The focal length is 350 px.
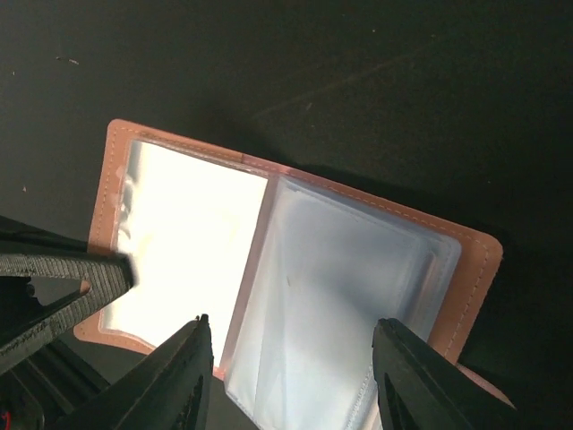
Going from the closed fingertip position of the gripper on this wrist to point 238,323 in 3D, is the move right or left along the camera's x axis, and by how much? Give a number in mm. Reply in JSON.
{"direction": "left", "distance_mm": 21}

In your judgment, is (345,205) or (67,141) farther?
(67,141)

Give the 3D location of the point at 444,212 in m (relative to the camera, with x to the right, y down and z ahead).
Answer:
(0.051, -0.001, 0.111)

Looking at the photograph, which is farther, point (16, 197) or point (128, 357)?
point (16, 197)

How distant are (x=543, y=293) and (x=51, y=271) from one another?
0.17 metres

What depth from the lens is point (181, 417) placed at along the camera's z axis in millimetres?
78

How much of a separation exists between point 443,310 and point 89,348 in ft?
0.82

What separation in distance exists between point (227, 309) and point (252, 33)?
0.400 feet

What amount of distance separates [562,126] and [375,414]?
0.10 meters

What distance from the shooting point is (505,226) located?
0.10 m

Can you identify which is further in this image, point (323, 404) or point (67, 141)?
point (67, 141)

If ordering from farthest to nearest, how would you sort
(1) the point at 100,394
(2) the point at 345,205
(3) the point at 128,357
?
(3) the point at 128,357 > (2) the point at 345,205 > (1) the point at 100,394

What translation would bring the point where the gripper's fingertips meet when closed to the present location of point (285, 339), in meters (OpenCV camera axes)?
(-0.002, 0.013, 0.035)

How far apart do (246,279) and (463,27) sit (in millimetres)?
116

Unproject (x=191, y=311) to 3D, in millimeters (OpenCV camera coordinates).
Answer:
(-40, 41, 152)

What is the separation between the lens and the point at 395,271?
104 millimetres

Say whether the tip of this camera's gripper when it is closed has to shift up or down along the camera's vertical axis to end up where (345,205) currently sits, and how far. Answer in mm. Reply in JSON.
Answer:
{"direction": "up", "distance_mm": 37}

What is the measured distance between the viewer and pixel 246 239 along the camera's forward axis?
0.14 m

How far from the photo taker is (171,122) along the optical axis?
0.626ft

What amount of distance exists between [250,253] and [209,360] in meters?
0.05

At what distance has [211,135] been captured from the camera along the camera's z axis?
0.565 ft

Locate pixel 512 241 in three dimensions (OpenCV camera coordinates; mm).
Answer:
(66, 7, 100)

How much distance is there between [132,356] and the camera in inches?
8.64

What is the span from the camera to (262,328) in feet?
0.45

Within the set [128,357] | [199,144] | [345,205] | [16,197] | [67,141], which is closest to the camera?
[345,205]

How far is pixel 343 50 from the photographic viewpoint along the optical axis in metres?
0.13

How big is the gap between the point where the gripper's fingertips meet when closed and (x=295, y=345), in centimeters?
3.5
